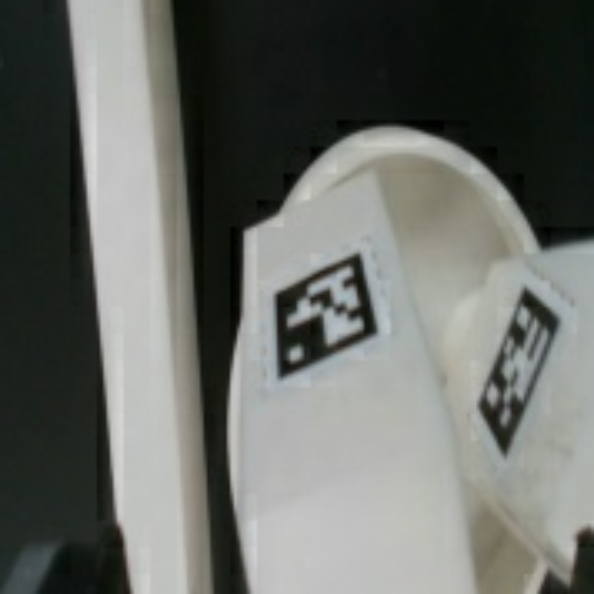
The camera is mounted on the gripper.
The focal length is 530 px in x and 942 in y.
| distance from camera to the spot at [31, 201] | 18.2 centimeters |
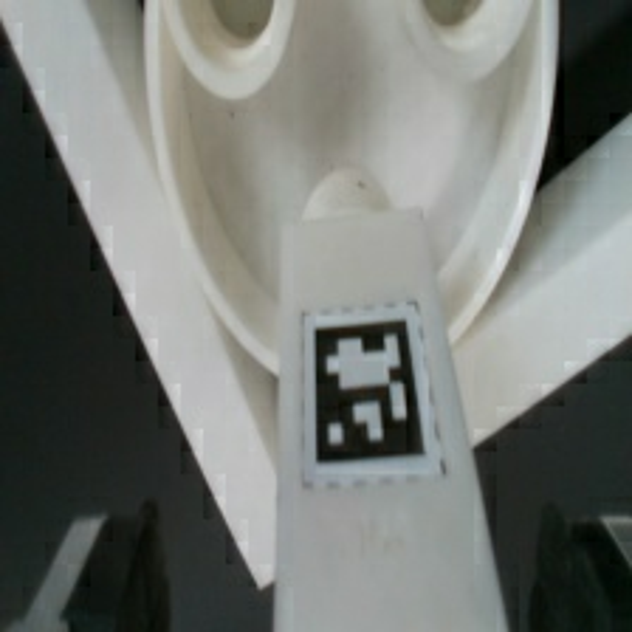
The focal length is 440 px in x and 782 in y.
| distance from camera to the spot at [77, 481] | 17.9 centimeters |
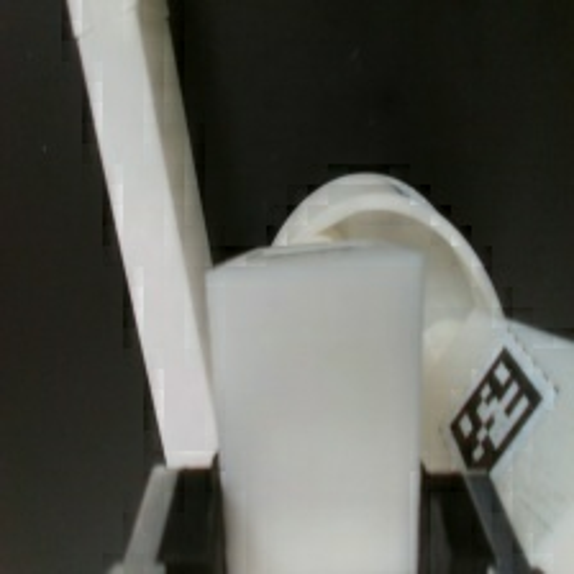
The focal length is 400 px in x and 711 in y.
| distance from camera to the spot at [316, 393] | 7.7 centimeters |
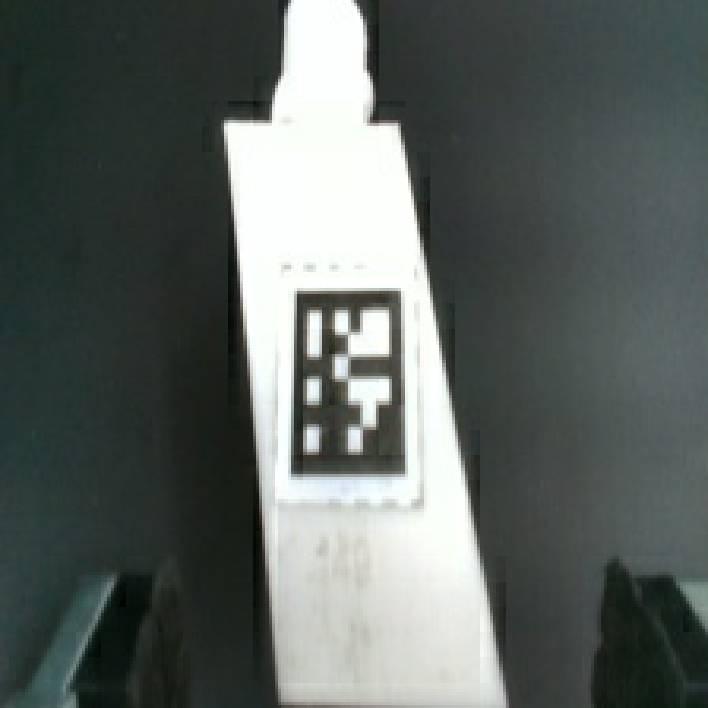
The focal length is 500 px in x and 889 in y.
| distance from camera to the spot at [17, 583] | 11.6 centimeters |
